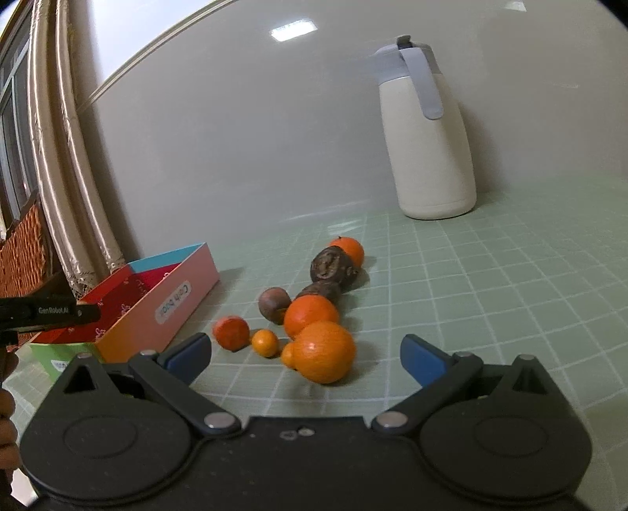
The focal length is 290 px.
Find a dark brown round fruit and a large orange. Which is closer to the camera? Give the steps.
Dark brown round fruit: at (274, 305), depth ≈ 24.3 cm
Large orange: at (325, 351), depth ≈ 15.7 cm
Compare the depths: 15.7 < 24.3
Closer to the camera: large orange
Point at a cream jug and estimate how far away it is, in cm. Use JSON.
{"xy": [426, 157], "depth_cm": 34.5}
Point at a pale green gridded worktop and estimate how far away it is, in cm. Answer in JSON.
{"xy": [510, 283], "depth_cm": 20.0}
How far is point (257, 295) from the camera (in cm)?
32.0
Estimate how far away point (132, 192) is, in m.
0.672
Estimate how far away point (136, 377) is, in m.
0.073
